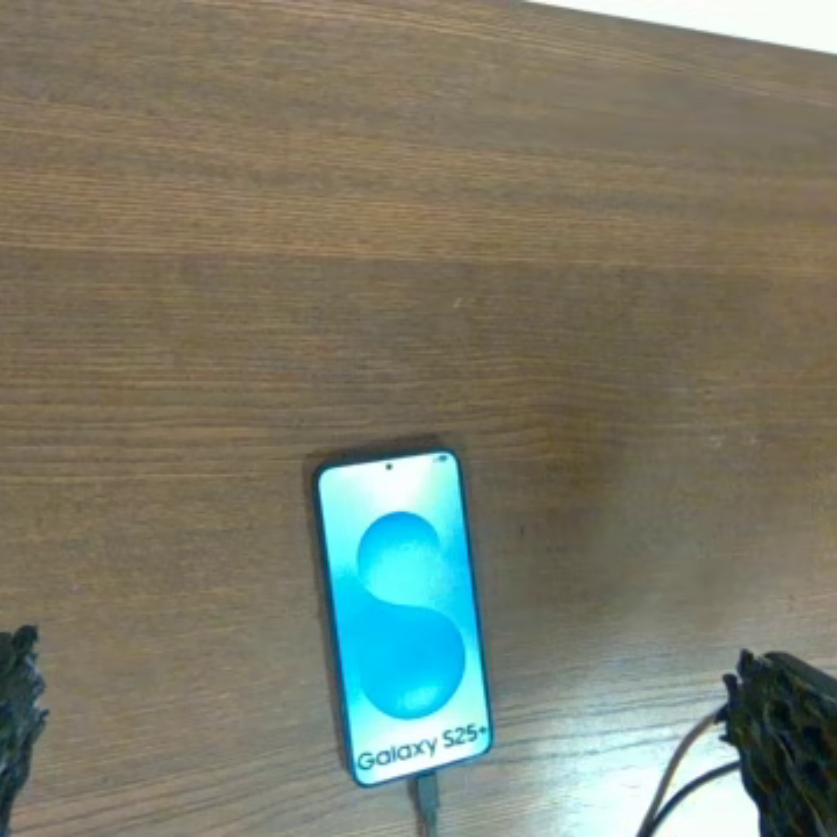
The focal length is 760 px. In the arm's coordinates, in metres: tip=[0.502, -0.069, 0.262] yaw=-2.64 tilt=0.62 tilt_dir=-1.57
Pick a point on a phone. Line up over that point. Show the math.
Phone: pixel (389, 498)
Going straight down, the gripper lands at: (206, 533)
Error right in the image ≈ 0.087 m
Error up in the image ≈ 0.016 m
Image right, in the arm's axes = (cos(yaw), sin(yaw)) = (cos(-2.64), sin(-2.64)) = (-0.877, -0.481)
Image up, in the arm's axes = (-sin(yaw), cos(yaw)) = (0.481, -0.877)
Move = error right × image right + error up × image up = 0.087 × (-0.877, -0.481) + 0.016 × (0.481, -0.877) = (-0.069, -0.056) m
Target = tip + move = (0.502, -0.069) + (-0.069, -0.056) = (0.433, -0.125) m
Distance to move = √((-0.069)² + (-0.056)²) = 0.089 m
Lined up before the move (within 0.02 m)? 0.089 ≥ 0.02, so no
